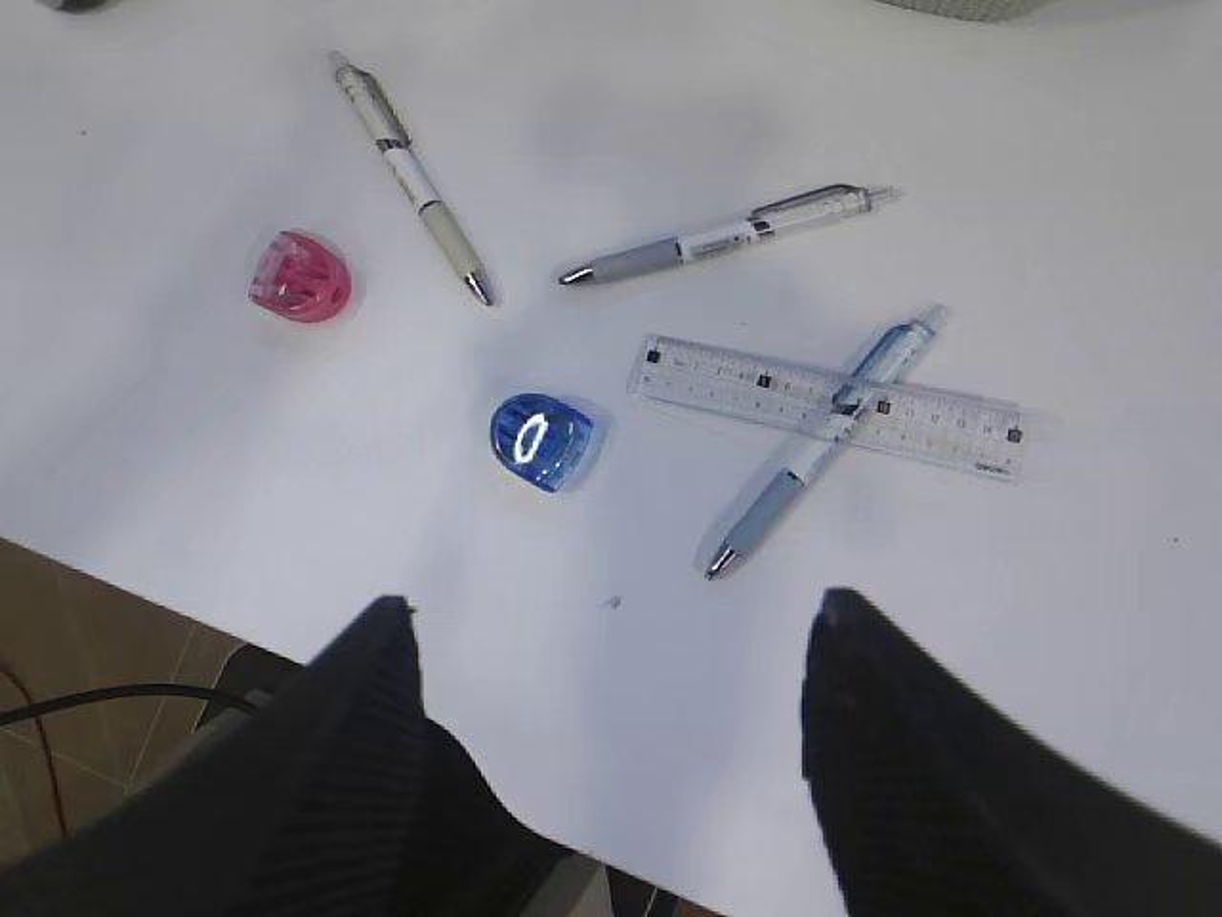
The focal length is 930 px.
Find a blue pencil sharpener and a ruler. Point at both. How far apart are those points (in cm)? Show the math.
Blue pencil sharpener: pixel (541, 434), depth ≈ 39.1 cm
Ruler: pixel (974, 434), depth ≈ 38.0 cm
Offset across the image ≈ 17.6 cm
Depth offset = 39.1 - 38.0 = 1.1 cm
Total distance = sqrt(offset across the image^2 + depth offset^2) = sqrt(17.6^2 + 1.1^2) = 17.6 cm
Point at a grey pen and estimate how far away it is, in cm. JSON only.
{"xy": [358, 85], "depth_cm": 44.2}
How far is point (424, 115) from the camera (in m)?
0.445
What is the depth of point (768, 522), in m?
0.384
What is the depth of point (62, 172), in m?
0.469
